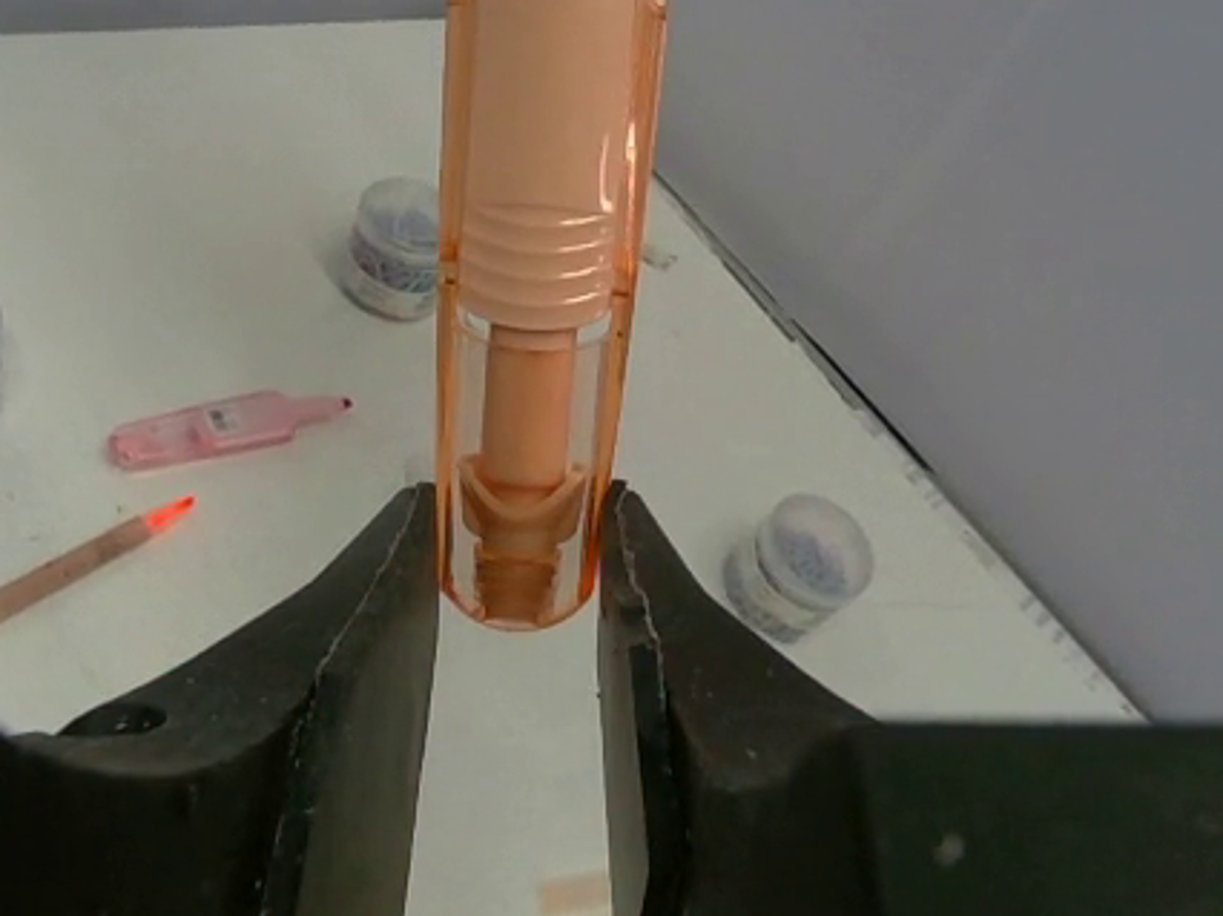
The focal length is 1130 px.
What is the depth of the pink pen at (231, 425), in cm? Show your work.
Actual span ≈ 11.6 cm
Edges: (109, 450), (348, 402)
Apparent span = √((348 − 109)² + (450 − 402)²) = 244 px
Distance from the camera = focal length × actual span ÷ apparent span = 1130 × 11.6 ÷ 244 = 53.7 cm
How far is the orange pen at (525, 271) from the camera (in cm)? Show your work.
Actual span ≈ 2.4 cm
Edges: (439, 268), (634, 276)
Apparent span = √((634 − 439)² + (276 − 268)²) = 195 px
Distance from the camera = focal length × actual span ÷ apparent span = 1130 × 2.4 ÷ 195 = 13.9 cm
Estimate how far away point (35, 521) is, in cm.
46.5
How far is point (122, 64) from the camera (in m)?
0.679
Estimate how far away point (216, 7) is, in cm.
77.9
